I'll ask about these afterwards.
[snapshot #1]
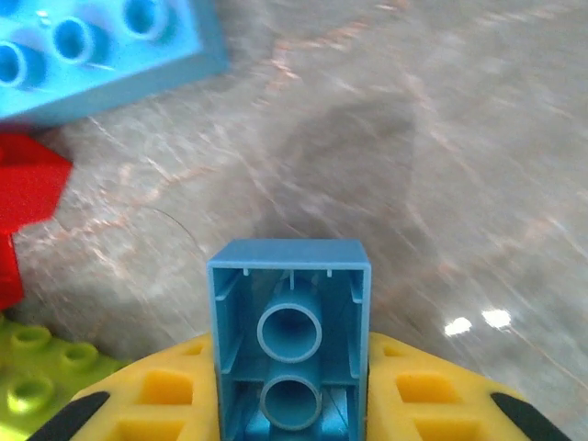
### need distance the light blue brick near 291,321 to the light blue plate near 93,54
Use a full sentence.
Measured in 3D, the distance from the light blue brick near 291,321 to the light blue plate near 93,54 is 7 cm.

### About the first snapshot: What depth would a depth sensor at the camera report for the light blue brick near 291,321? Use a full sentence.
Judging by eye, the light blue brick near 291,321 is 8 cm from the camera.

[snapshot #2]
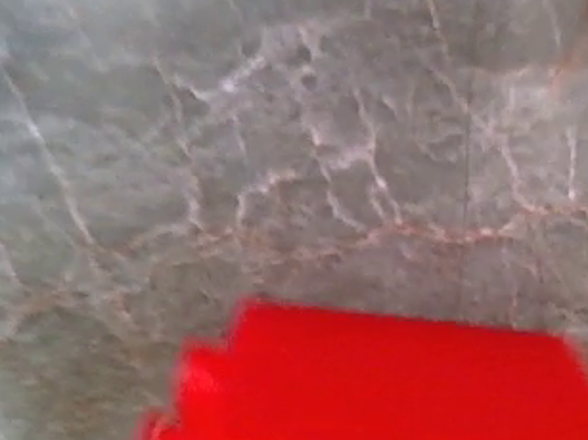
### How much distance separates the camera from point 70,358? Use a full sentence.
Relative to the camera, point 70,358 sits at a depth of 9 cm.

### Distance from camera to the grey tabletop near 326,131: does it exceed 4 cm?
Yes

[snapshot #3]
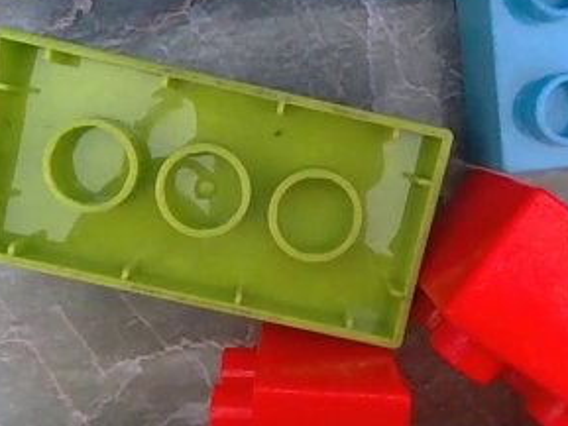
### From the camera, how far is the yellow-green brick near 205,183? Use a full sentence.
Looking through the camera, the yellow-green brick near 205,183 is about 11 cm away.

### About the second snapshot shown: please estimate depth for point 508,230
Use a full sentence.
The camera is separated from point 508,230 by 8 cm.

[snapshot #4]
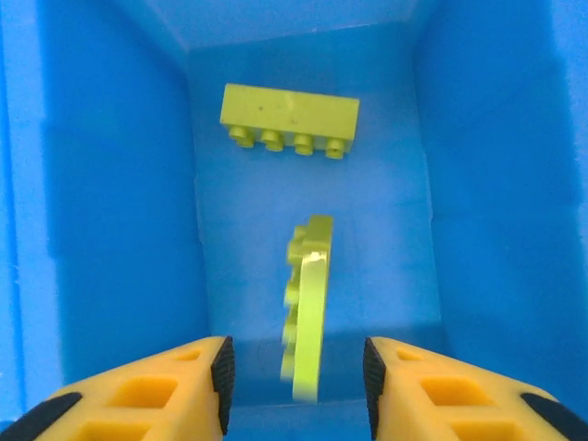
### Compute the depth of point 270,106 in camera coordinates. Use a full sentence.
Point 270,106 lies at roughly 17 cm from the camera.

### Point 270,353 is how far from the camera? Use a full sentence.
Point 270,353 appears at a camera distance of 20 cm.

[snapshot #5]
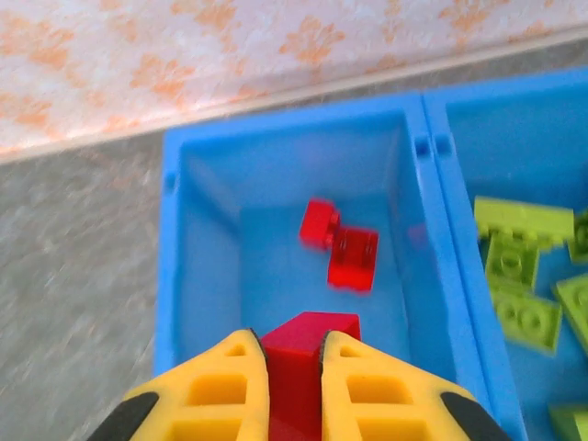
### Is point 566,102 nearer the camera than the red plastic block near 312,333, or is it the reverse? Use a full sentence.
For point 566,102 versus the red plastic block near 312,333, closer to the camera is the red plastic block near 312,333.

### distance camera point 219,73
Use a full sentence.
The camera sees point 219,73 at a depth of 34 cm.

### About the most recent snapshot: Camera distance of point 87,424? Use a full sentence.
The camera depth at point 87,424 is 27 cm.

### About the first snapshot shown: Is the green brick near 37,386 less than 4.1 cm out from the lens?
No

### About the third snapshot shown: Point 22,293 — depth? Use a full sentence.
The estimated depth of point 22,293 from the camera is 12 cm.

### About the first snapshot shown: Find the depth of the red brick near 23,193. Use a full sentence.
Relative to the camera, the red brick near 23,193 sits at a depth of 9 cm.

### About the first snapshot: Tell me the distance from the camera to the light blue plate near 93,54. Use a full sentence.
The distance from the camera to the light blue plate near 93,54 is 7 cm.

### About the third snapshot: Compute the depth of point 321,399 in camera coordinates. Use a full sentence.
Along the camera's viewing axis, point 321,399 is 9 cm out.

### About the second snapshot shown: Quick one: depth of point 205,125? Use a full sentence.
Measured from the camera, point 205,125 is 8 cm away.

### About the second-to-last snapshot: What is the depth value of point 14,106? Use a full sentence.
Looking through the camera, point 14,106 is about 10 cm away.

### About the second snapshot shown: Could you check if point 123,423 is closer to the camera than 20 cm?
Yes

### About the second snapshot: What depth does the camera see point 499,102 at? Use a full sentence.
Point 499,102 lies at roughly 8 cm from the camera.

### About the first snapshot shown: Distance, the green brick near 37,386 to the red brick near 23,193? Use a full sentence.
Taking depth into account, the green brick near 37,386 and the red brick near 23,193 are 5 cm apart.

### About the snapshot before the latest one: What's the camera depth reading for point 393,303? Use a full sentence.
From the lens, point 393,303 is about 19 cm away.

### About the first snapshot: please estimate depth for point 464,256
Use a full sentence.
The camera is separated from point 464,256 by 9 cm.

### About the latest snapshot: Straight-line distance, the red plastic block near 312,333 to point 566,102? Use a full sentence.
A straight line from the red plastic block near 312,333 to point 566,102 would be 21 cm long.

